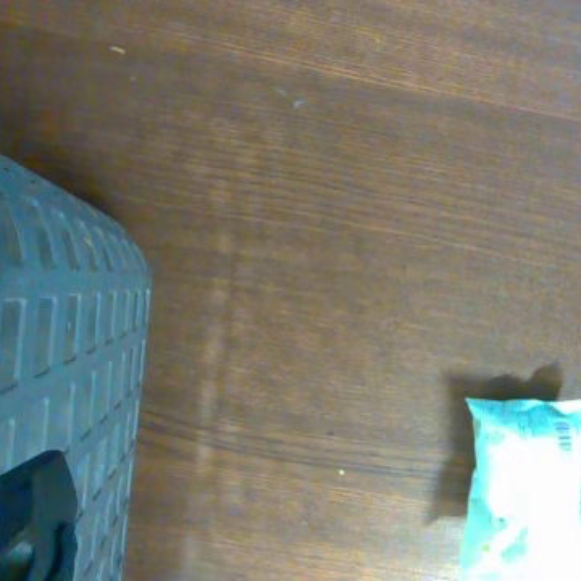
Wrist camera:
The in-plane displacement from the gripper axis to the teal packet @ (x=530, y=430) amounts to 12.5 centimeters right and 15.7 centimeters down.
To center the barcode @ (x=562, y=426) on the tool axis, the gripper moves 14.7 centimeters right and 15.7 centimeters down.
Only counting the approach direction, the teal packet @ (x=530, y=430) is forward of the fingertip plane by 19.3 centimeters.
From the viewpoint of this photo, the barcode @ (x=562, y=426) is 34.1 centimeters away.
